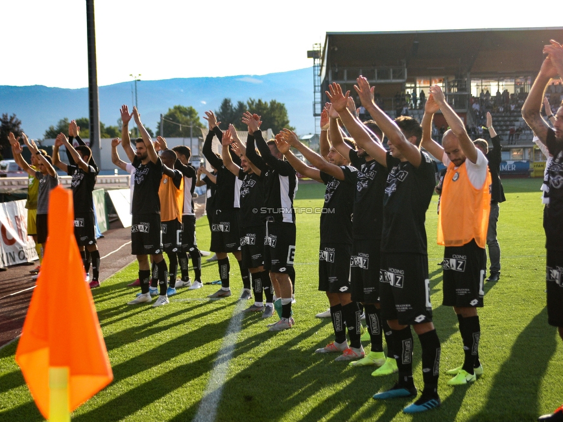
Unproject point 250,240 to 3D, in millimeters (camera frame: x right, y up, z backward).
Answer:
(-421, -400, -7426)

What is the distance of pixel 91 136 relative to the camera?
20.3 m

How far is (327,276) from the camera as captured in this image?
5.56 m

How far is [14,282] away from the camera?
10.2m

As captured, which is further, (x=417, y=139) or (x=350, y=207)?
(x=350, y=207)

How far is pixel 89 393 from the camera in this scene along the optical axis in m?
2.03

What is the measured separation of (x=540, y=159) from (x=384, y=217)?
147 feet

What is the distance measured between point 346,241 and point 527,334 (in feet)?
7.38

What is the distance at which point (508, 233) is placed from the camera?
14.0 metres

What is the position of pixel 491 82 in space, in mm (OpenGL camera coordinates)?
(20906, 12819, -53230)

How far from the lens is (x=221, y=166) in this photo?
863 centimetres

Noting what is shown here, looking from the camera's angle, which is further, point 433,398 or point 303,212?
point 303,212

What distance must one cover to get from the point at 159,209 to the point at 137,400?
13.7ft

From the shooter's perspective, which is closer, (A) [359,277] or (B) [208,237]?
(A) [359,277]

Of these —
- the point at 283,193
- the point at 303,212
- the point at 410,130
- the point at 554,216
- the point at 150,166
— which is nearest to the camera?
the point at 554,216

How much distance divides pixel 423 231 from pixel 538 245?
914cm

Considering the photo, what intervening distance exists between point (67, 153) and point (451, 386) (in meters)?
7.75

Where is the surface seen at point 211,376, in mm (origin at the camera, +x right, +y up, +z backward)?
(-647, -1529, -4998)

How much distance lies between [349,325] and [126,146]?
14.3ft

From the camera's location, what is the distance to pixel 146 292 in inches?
329

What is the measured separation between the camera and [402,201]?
4100 millimetres

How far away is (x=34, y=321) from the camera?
2.14 metres

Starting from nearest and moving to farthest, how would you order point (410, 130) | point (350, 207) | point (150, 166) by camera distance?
point (410, 130) → point (350, 207) → point (150, 166)
